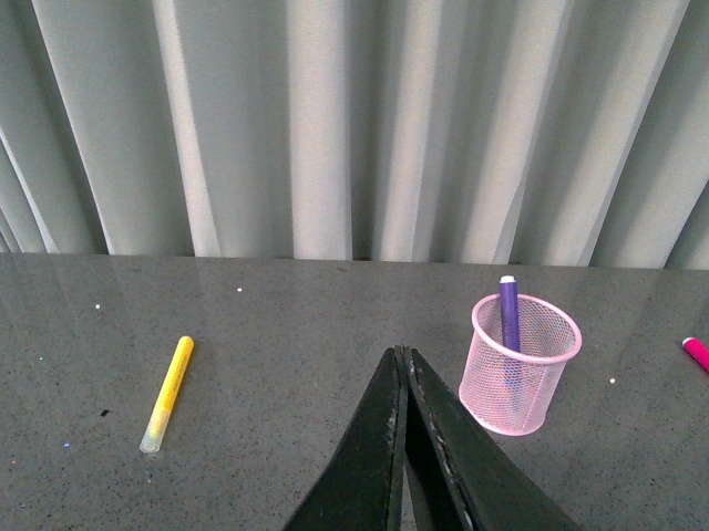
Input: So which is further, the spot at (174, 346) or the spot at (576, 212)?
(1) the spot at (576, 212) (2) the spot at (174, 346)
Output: (1)
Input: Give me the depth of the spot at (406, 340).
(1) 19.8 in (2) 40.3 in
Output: (1)
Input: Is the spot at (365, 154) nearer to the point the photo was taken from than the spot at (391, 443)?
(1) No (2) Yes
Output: (1)
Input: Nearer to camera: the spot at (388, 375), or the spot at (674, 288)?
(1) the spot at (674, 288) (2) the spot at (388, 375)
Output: (2)
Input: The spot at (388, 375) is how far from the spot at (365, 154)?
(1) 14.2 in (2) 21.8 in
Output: (2)
